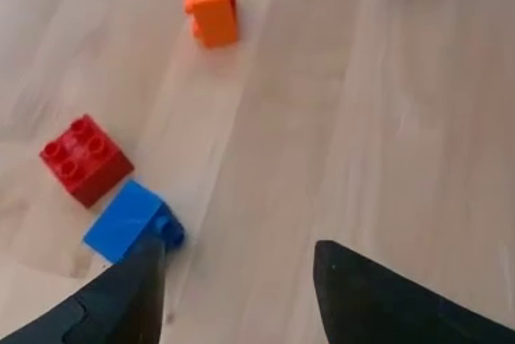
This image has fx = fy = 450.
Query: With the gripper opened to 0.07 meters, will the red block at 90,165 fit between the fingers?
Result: yep
